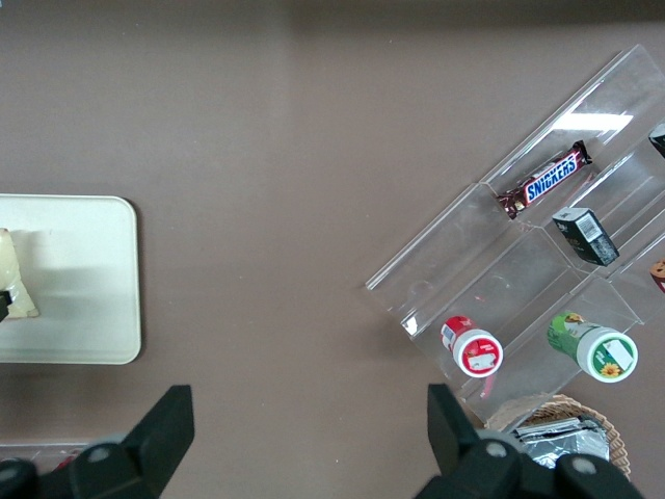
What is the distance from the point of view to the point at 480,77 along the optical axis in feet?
1.937

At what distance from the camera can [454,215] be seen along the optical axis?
60.8cm

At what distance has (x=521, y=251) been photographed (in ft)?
2.008

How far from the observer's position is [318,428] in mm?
650

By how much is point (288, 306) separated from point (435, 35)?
444 mm

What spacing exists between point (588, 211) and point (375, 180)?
0.895 feet

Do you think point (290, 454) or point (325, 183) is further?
point (290, 454)

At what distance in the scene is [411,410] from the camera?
64.6 cm

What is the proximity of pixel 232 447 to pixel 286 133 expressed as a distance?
0.494 metres

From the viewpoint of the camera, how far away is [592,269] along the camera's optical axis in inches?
22.90

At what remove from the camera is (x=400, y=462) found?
658 mm

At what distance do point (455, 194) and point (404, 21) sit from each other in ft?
0.833

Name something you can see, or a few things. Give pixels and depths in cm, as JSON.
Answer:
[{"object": "tray", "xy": [74, 291], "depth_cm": 62.8}]

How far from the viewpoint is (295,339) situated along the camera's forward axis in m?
0.631

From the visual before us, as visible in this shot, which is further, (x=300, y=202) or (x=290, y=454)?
(x=290, y=454)

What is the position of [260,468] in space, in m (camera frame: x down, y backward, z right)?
(0.354, -0.660, -0.125)

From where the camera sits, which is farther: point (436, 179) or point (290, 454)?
point (290, 454)

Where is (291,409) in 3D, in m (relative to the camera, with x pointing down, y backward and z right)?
(0.254, -0.645, -0.074)
